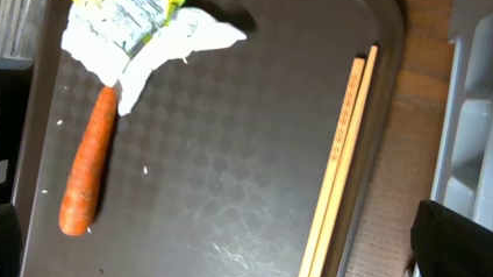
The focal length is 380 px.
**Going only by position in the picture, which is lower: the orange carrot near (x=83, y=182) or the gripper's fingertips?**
The gripper's fingertips are lower in the picture.

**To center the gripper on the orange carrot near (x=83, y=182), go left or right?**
Should be left.

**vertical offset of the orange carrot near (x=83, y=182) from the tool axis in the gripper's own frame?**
Shift 0.126m down.

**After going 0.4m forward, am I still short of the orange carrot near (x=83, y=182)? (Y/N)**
N

